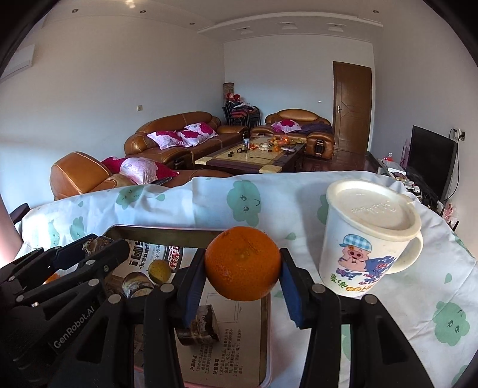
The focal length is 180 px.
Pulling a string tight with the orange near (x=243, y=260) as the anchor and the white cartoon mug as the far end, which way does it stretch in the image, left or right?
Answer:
Right.
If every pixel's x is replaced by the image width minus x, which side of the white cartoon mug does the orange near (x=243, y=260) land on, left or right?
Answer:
Right.
